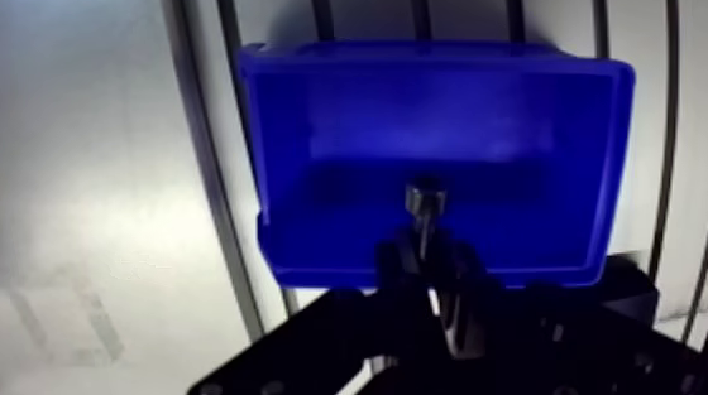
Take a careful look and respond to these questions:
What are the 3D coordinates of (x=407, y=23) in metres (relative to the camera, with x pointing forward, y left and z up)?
(0.236, -0.028, 0.089)

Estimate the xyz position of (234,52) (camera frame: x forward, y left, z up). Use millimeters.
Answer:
(249, 64, 79)

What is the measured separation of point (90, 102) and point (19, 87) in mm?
58

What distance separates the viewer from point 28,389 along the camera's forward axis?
36.5 cm

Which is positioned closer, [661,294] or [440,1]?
[440,1]

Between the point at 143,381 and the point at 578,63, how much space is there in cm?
36.5

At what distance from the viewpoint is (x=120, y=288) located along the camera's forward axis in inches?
11.92

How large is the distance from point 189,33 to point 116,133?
0.072m

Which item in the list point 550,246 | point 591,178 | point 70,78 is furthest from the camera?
point 70,78

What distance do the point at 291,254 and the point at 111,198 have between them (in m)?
0.130

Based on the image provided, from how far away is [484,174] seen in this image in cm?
26.3

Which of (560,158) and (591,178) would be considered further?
(560,158)

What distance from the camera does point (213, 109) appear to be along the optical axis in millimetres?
261

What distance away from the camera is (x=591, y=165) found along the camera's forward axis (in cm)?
20.2

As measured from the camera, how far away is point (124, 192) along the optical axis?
273 mm

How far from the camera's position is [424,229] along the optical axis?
16.7 centimetres

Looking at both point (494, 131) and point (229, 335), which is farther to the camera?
point (229, 335)

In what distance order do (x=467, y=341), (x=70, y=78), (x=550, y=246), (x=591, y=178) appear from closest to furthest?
(x=467, y=341) < (x=591, y=178) < (x=550, y=246) < (x=70, y=78)

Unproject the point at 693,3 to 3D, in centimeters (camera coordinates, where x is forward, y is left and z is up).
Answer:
(21.5, -19.9, 11.3)

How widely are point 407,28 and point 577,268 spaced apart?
0.145m

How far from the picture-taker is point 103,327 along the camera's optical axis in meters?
0.319

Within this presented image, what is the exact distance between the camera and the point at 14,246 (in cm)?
29.6

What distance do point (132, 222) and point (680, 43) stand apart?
35.0cm
